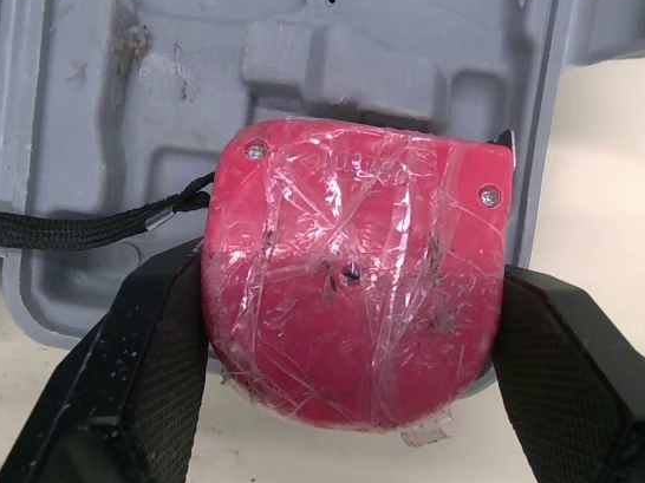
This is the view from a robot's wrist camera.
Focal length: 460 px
**Question:** What distance is the spot at [385, 157] from the camera at in centimetres?
**Answer:** 8.7 cm

**Question:** What distance is the spot at [39, 174] from the camera at in centimetres?
**Answer:** 10.6 cm

**Question:** What distance is the spot at [178, 276] from the camera at in centimetres?
**Answer:** 7.9 cm

**Question:** What distance is the spot at [57, 0] from the camera at in centimetres?
**Answer:** 10.3 cm

**Question:** What distance is the spot at [460, 184] from the camera at in centimetres?
**Answer:** 8.8 cm

